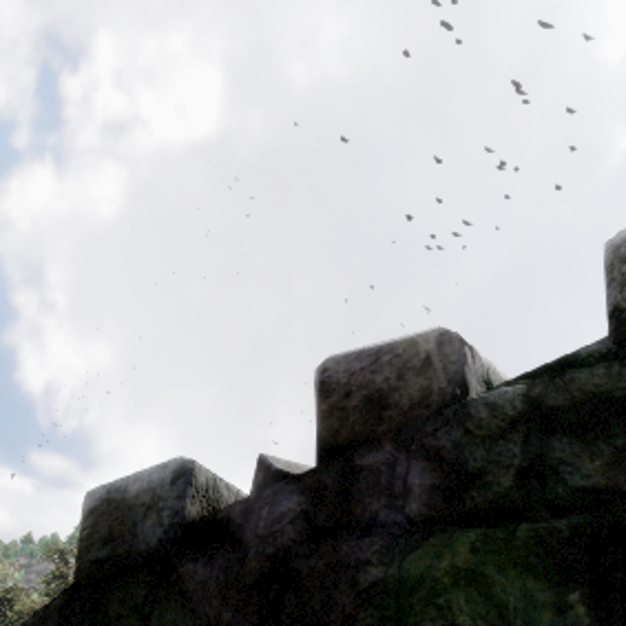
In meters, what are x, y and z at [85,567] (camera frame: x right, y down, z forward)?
(-1.00, 1.13, 3.05)

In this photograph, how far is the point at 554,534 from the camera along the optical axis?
191 cm

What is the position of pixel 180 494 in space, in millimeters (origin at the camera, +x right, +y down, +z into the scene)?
(-564, 783, 2972)

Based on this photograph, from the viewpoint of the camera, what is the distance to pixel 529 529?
1959 mm

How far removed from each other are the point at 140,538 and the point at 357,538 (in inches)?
43.7

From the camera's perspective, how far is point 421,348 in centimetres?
256

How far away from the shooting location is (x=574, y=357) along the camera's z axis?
2231 mm

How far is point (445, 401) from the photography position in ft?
8.00

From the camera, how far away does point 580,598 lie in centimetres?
176

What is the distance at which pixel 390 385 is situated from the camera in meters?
2.59

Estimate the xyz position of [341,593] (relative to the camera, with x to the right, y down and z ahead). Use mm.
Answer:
(94, 922, 2211)

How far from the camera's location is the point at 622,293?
2.22 m

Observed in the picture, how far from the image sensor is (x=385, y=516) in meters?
2.29

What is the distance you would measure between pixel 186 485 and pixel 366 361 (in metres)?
0.98
